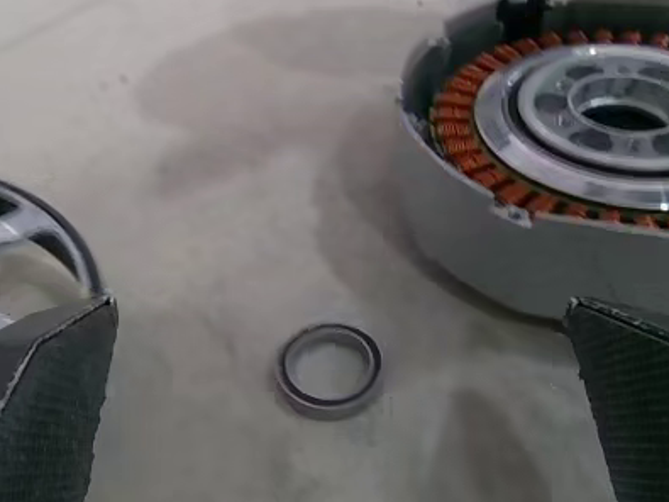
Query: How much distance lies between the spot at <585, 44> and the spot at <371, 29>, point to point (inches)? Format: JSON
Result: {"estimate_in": 3.2}
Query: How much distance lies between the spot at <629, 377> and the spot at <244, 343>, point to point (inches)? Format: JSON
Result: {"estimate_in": 2.7}
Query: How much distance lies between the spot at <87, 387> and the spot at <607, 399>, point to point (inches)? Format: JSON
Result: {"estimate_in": 2.8}
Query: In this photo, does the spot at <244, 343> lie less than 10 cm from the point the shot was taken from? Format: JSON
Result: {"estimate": false}
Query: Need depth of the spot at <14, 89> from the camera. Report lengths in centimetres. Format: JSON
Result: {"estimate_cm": 20.4}
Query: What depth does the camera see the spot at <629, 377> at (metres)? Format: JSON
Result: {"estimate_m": 0.088}
